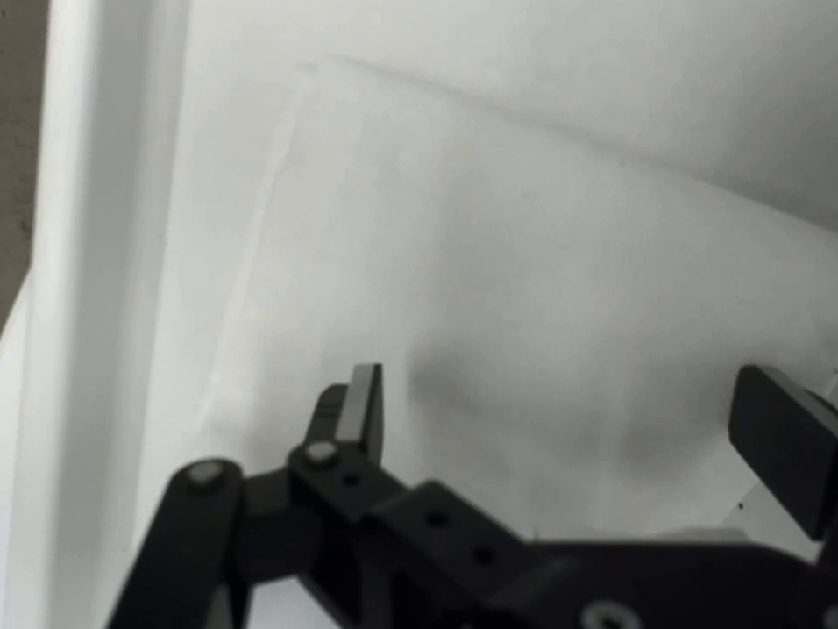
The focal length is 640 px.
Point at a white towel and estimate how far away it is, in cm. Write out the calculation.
Location: (563, 285)
Endpoints: (248, 253), (731, 391)
Size in the image = sqrt((731 - 248)^2 + (391 - 253)^2) = 502 px
Physical size: about 13.4 cm
Depth = focal length * physical size / size in the image = 640 * 13.4 / 502 = 17.1 cm
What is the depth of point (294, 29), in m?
0.184
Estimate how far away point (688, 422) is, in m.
0.169
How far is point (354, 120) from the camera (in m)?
0.167
